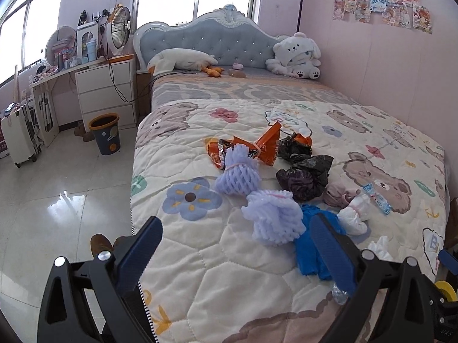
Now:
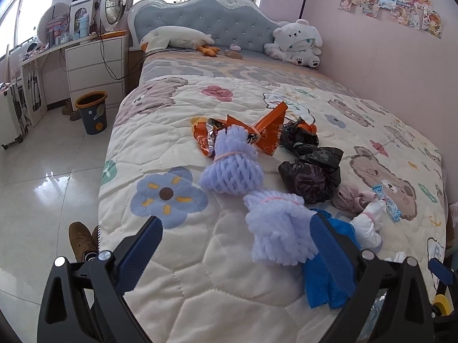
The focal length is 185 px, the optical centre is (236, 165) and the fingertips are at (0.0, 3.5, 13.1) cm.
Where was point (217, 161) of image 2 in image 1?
[226, 171]
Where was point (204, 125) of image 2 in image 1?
[216, 145]
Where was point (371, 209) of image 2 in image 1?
[355, 202]
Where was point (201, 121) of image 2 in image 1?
[213, 141]
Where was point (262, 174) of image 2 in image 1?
[258, 178]
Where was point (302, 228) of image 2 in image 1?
[289, 215]
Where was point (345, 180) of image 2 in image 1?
[335, 181]
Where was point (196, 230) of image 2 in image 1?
[213, 221]
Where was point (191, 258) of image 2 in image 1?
[211, 240]
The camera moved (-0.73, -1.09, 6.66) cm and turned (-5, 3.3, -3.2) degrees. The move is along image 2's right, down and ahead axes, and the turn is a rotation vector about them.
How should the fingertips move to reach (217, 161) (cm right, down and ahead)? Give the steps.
Match in image 1: (226, 171)
Lens distortion: small
With the camera's turn undone = (226, 171) rotated by (5, -3.3, 3.2) degrees = (215, 154)
Disparity in y = 154 - 161 = -7 px, too small to triangulate
Estimated depth ≈ 17.8 cm
Right of the camera = (x - centre x) · depth / focal length = (217 - 236) · 17.8 / 185 = -1.8 cm
Down from the camera = (y - centre y) · depth / focal length = (161 - 165) · 17.8 / 185 = -0.4 cm
From the fingertips = (right, down, depth) - fingertips = (-1.8, -0.4, 17.8) - (0.0, 3.5, 13.1) = (-1.8, -3.9, 4.7) cm
If I closed now, would that point be between the fingertips? no
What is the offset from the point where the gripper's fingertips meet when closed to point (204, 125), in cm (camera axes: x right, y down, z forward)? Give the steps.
Match in image 1: (216, 145)
Lens distortion: small
With the camera's turn undone = (216, 145) rotated by (5, -3.3, 3.2) degrees = (206, 127)
Disparity in x = 206 - 204 = 2 px, too small to triangulate
Estimated depth ≈ 28.3 cm
Right of the camera ≈ -4.9 cm
Down from the camera ≈ -6.3 cm
From the fingertips = (right, down, depth) - fingertips = (-4.9, -6.3, 28.3) - (0.0, 3.5, 13.1) = (-4.9, -9.8, 15.2) cm
If I closed now, would that point be between the fingertips? no
